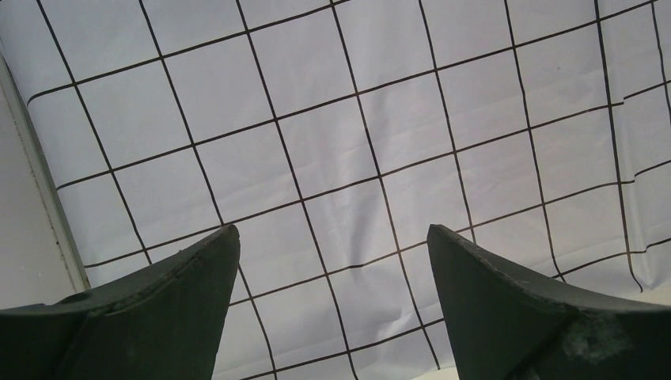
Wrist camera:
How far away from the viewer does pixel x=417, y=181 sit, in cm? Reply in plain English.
I'd estimate 34.7 cm.
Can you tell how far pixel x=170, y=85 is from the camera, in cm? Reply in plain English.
The camera is 31.5 cm from pixel x=170, y=85.
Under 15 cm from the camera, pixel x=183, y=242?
No
